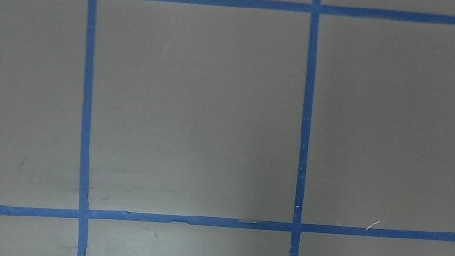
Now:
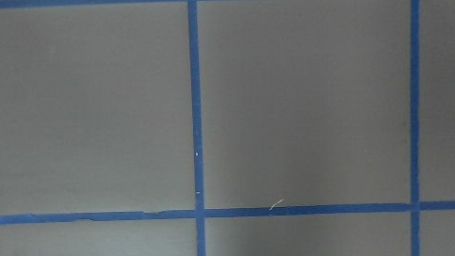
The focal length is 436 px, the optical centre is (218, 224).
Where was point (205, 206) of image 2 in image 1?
[303, 220]
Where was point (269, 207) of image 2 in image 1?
[365, 227]
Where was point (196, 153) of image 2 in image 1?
[300, 168]
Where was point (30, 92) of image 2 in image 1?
[138, 87]
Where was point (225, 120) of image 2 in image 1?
[333, 138]
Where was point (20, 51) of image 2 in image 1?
[132, 42]
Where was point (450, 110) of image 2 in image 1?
out of view
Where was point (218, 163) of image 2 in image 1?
[320, 179]
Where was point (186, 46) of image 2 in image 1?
[303, 58]
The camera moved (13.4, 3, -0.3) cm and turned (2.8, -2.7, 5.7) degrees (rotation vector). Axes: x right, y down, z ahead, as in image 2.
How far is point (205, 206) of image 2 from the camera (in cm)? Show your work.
Match in image 1: (303, 220)
Lens distortion: small
Without the rotation = (303, 220) rotated by (-2.8, 2.7, -5.7) degrees = (325, 232)
Parallax in x = 325 - 205 = 120 px
Pixels from centre = 325 - 218 = 107 px
Depth = (focal length * move right - pixels from centre * move ahead) / parallax = (436 * 13.4 - 107 * (-0.3)) / 120 = (5842.4 - (-32.1)) / 120 = 5874.5 / 120 = 49.0 cm
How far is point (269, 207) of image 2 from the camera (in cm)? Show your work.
Match in image 1: (365, 227)
Lens distortion: small
Without the rotation = (365, 227) rotated by (-2.8, 2.7, -5.7) degrees = (389, 233)
Parallax in x = 389 - 269 = 120 px
Pixels from centre = 389 - 218 = 171 px
Depth = (focal length * move right - pixels from centre * move ahead) / parallax = (436 * 13.4 - 171 * (-0.3)) / 120 = (5842.4 - (-51.3)) / 120 = 5893.7 / 120 = 49.1 cm
